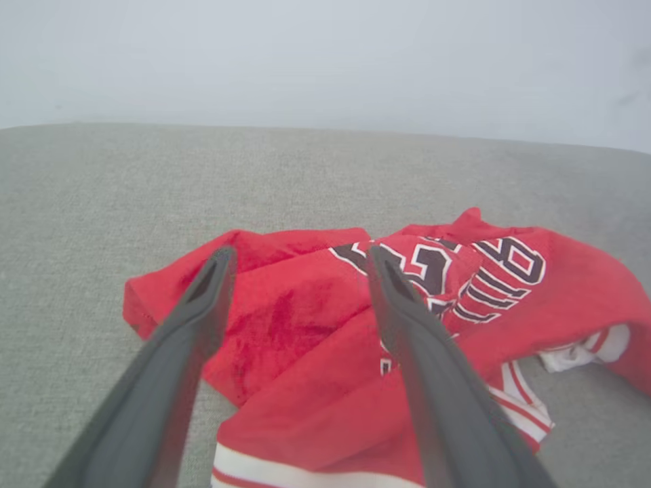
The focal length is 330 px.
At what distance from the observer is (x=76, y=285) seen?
0.742 ft

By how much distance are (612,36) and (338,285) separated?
76.7 cm

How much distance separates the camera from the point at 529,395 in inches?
8.55

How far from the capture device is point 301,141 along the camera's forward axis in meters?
0.41

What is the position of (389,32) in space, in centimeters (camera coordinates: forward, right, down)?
(54.1, 10.6, -35.4)

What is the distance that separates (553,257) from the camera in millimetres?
236

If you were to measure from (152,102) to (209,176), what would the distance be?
1.180ft

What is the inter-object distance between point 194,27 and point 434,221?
1.580ft

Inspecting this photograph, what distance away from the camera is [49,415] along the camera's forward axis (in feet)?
0.57

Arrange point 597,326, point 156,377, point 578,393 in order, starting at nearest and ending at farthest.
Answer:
point 156,377, point 597,326, point 578,393

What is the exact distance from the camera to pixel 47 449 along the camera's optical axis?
16.3 centimetres

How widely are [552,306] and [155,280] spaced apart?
223 millimetres

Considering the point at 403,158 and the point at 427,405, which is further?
the point at 403,158

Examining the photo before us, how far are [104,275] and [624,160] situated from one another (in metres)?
0.69

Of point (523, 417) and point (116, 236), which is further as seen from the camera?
point (116, 236)

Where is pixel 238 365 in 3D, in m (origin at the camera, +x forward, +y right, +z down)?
(0.184, -0.049, 0.068)

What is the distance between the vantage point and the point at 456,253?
0.23 metres

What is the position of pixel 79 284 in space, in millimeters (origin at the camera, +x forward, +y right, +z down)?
(227, -176, 29)

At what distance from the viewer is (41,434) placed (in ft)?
0.55

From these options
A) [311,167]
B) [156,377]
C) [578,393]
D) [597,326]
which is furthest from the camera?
[311,167]

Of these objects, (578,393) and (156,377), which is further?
(578,393)

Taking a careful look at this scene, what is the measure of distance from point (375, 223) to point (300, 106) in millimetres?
398

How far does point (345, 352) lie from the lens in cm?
18.5
